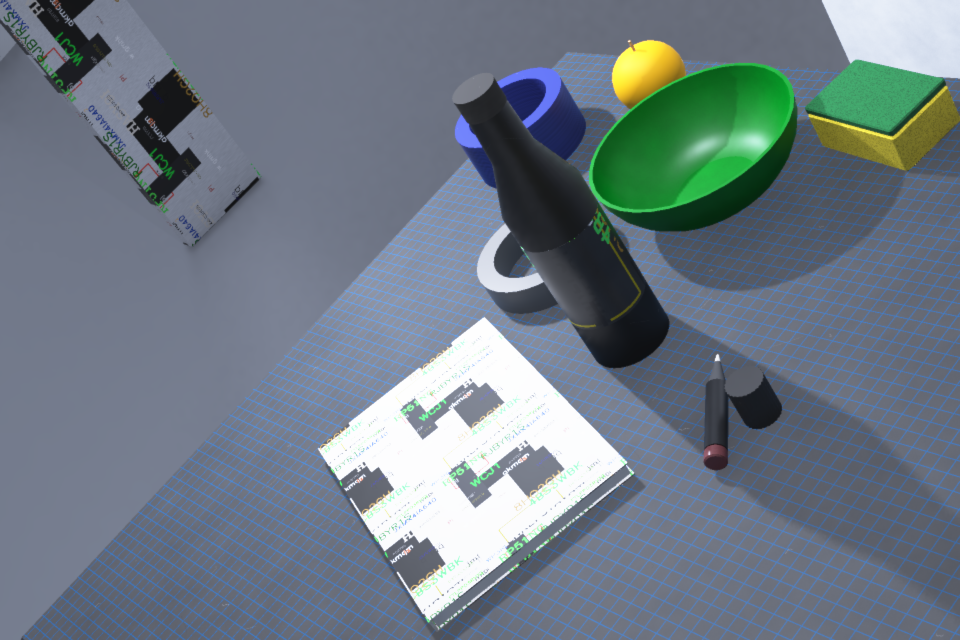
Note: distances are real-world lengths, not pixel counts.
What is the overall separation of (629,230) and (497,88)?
0.259 meters

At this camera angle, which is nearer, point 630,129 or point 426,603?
point 426,603

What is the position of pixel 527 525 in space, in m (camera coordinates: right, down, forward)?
(0.031, 0.132, 0.977)

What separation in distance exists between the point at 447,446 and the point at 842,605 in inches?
13.50

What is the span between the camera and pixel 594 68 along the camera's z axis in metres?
1.386

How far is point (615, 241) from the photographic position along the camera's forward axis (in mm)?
1018

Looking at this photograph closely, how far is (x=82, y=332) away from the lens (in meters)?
3.304

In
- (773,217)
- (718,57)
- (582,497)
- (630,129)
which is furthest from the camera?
(718,57)

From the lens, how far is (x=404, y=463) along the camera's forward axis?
108.9 cm

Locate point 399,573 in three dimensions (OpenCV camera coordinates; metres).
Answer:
(-0.053, 0.168, 1.007)

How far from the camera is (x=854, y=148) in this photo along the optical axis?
3.570 feet

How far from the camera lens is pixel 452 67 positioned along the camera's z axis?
3312 mm

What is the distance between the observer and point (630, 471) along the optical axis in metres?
0.980

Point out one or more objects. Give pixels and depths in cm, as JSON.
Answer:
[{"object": "sponge", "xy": [883, 113], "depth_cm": 105.1}, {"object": "marker", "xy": [716, 419], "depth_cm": 95.4}]

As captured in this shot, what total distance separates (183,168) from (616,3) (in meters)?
0.990

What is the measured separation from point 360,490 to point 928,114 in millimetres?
478

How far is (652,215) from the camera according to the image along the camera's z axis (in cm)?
108.2

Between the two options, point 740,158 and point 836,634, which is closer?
point 836,634
